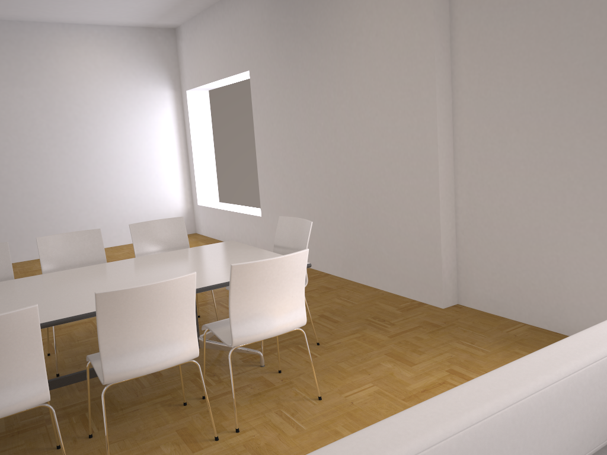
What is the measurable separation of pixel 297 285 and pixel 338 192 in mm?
2720

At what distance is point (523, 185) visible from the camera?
12.8 ft

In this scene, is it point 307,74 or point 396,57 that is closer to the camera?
point 396,57

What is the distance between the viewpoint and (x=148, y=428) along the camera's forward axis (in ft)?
9.60

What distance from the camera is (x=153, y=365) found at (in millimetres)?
2538

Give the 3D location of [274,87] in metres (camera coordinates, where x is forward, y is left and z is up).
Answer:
(6.37, 0.35, 1.56)

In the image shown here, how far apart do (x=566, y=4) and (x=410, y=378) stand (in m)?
2.64

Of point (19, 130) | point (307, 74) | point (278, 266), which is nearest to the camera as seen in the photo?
point (278, 266)

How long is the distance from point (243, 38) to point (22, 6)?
292 cm

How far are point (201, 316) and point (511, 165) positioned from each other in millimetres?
2928

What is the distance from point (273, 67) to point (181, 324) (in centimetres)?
439

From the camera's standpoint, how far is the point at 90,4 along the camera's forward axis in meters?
7.03

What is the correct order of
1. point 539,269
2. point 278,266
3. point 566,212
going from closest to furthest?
point 278,266
point 566,212
point 539,269

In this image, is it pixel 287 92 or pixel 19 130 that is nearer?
pixel 287 92

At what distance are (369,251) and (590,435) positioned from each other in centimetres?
383

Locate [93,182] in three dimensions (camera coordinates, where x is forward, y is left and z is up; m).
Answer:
(8.35, 3.33, 0.55)

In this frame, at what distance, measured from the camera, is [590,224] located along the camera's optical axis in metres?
3.52

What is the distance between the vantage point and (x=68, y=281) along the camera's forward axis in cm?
341

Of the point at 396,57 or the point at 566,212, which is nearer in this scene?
the point at 566,212

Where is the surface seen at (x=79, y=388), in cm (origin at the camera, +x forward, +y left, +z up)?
(348, 149, -114)

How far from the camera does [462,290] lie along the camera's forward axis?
179 inches

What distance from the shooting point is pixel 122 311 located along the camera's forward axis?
2408 mm

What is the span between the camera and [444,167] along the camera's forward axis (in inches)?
172
